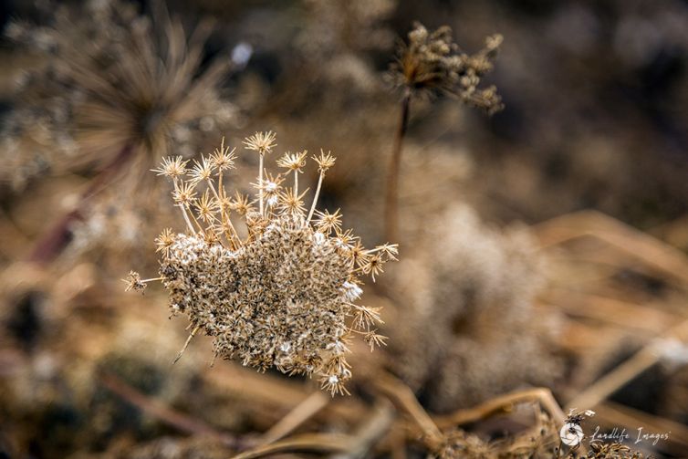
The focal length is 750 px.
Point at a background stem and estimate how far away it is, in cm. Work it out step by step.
Location: (395, 172)
Edge pixels: (388, 240), (406, 90)
Span in the image = sqrt((406 - 388)^2 + (240 - 90)^2) = 151 px
Actual span: about 5.7 cm
Distance from the camera = focal length * actual span / span in the image = 750 * 5.7 / 151 = 28.3 cm
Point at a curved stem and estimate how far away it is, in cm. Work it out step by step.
Location: (315, 198)
Edge pixels: (307, 223), (322, 173)
Span in the image = sqrt((322 - 307)^2 + (223 - 173)^2) = 52 px
Actual span: about 1.4 cm
Distance from the camera = focal length * actual span / span in the image = 750 * 1.4 / 52 = 20.2 cm
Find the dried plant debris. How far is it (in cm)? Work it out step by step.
Location: (266, 267)
Edge pixels: (168, 158), (350, 375)
Span in the image = sqrt((350 - 168)^2 + (375 - 158)^2) = 283 px
Actual span: about 7.4 cm
Distance from the camera = focal length * actual span / span in the image = 750 * 7.4 / 283 = 19.6 cm
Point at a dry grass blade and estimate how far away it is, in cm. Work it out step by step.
Location: (505, 408)
Edge pixels: (434, 418), (556, 401)
Span in the image = sqrt((556 - 434)^2 + (418 - 401)^2) = 123 px
Actual span: about 4.0 cm
Distance from the camera = focal length * actual span / span in the image = 750 * 4.0 / 123 = 24.4 cm
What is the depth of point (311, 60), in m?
0.35
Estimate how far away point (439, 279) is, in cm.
31.2
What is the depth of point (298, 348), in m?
0.19
